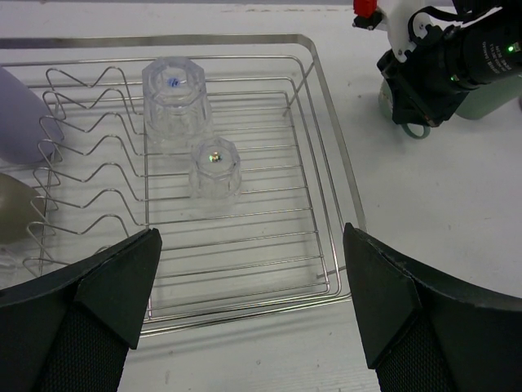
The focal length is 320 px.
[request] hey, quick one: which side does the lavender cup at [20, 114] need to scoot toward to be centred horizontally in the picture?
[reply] Right
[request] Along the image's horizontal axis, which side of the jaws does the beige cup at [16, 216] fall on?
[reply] Left
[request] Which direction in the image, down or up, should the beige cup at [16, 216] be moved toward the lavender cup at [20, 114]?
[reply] Up
